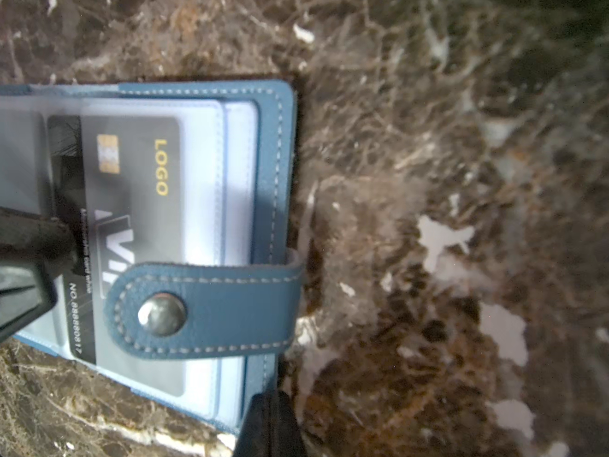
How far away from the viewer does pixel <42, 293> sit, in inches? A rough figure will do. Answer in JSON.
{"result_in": 3}
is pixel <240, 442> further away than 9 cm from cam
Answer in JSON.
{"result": false}
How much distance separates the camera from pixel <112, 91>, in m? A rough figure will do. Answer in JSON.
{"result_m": 0.09}
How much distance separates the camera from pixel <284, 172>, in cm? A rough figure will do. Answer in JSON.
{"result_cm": 8}
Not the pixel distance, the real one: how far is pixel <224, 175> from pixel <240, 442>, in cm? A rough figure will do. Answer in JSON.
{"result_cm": 6}
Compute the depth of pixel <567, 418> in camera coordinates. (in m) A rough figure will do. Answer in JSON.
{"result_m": 0.08}
